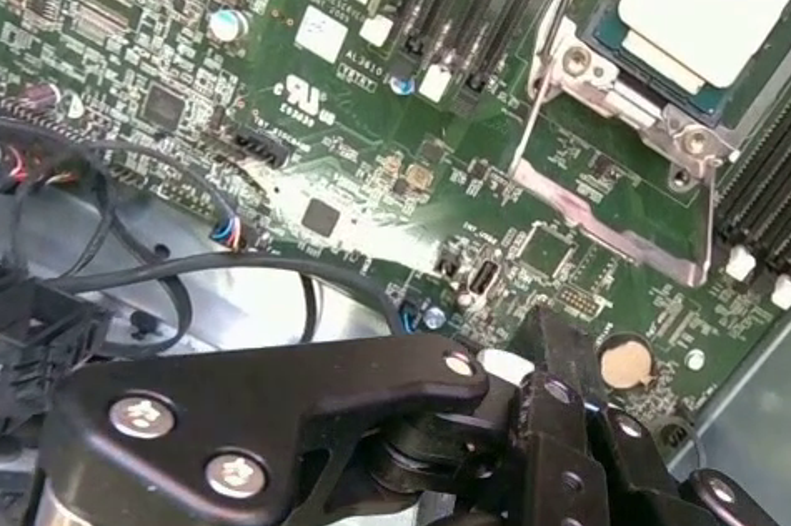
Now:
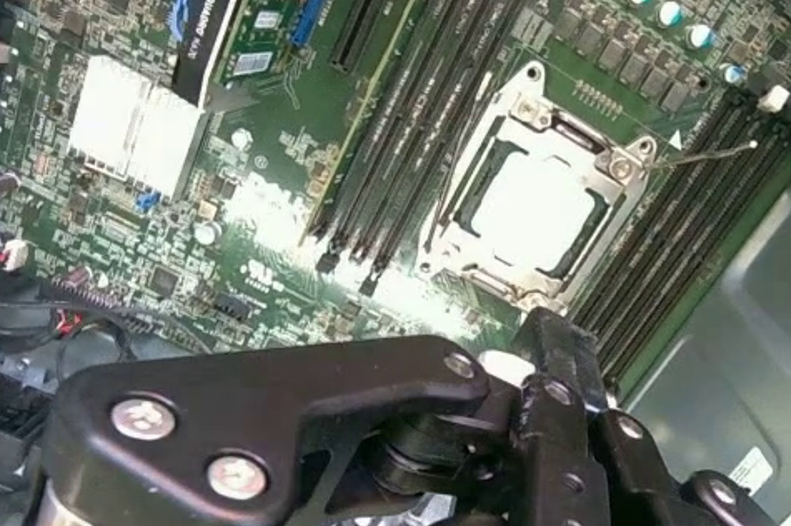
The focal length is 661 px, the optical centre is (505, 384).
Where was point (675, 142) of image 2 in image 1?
out of view
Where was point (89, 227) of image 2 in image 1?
[53, 19]
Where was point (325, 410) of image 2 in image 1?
on the gripper
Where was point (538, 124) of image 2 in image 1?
out of view
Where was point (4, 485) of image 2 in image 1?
out of view
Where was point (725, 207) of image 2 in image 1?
out of view
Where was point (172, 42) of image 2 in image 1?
out of view
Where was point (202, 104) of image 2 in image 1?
out of view
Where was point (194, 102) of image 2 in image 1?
out of view
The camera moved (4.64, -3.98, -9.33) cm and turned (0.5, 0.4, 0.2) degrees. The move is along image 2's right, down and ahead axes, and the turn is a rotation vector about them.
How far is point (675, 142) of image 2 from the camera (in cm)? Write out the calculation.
Match in image 1: out of view, so can't triangulate
Depth ≈ 28.1 cm
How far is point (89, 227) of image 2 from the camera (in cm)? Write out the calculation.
Match in image 1: (53, 19)
Lens distortion: small
Corrected for the turn = (53, 19) rotated by (-0.5, -0.4, -0.2) degrees = (47, 26)
Shift in y = 26 - 227 = -201 px
Pixels from centre = 26 - 384 = -358 px
Depth = (focal length × move down - pixels from centre × move ahead) / shift = (661 × (-3.98) - (-358) × (-9.33)) / (-201) = (-2630.78 - 3340.14) / (-201) = -5970.92 / (-201) = 29.7 cm
